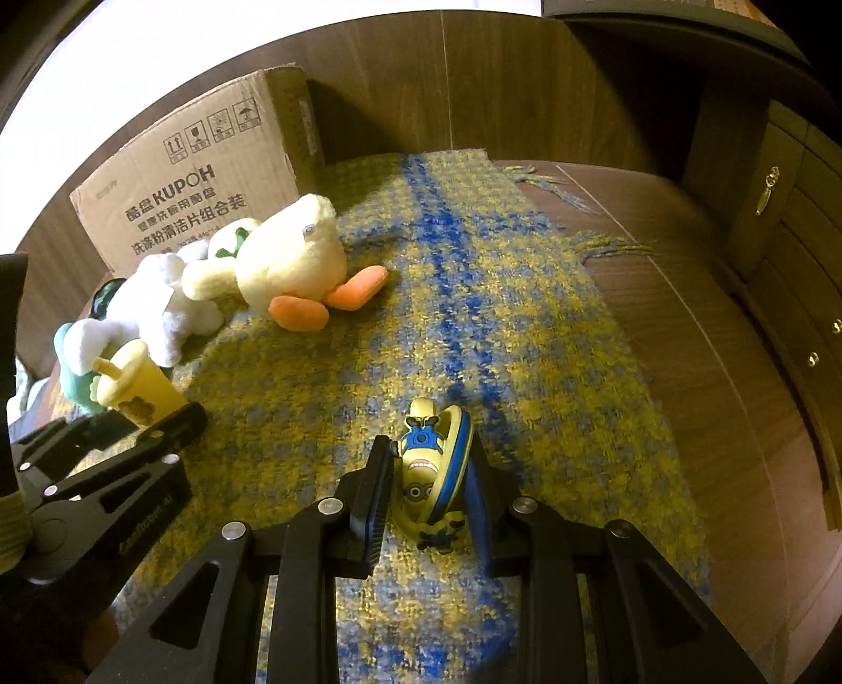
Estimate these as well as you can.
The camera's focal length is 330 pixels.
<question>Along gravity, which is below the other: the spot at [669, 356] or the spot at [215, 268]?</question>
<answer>The spot at [669, 356].</answer>
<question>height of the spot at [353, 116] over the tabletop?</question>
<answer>Approx. 73mm.</answer>
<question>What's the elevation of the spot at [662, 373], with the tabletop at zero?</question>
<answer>Approx. 0mm.</answer>
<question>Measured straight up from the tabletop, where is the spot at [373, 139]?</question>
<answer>Approx. 38mm.</answer>
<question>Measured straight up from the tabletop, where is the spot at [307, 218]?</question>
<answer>Approx. 67mm.</answer>
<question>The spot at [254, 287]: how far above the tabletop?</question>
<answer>Approx. 47mm.</answer>
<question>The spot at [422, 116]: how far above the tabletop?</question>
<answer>Approx. 61mm.</answer>
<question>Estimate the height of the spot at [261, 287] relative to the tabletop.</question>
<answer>Approx. 47mm.</answer>
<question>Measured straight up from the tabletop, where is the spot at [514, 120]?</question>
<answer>Approx. 55mm.</answer>
